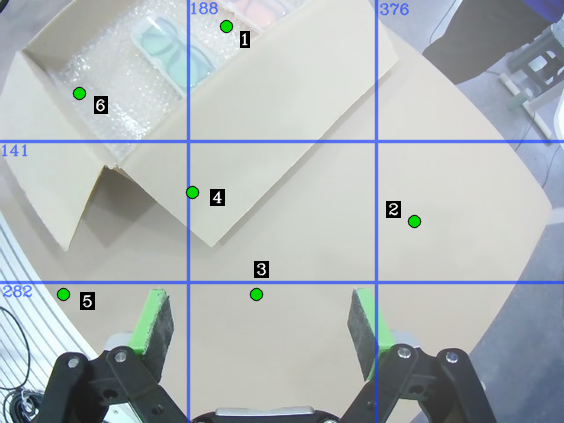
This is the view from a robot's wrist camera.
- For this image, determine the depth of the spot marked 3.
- 13.5 inches
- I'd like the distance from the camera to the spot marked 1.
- 14.6 inches
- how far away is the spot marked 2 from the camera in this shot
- 14.2 inches
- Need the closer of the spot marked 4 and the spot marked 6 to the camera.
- the spot marked 4
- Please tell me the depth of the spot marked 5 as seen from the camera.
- 13.0 inches
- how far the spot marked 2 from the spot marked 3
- 8.1 inches
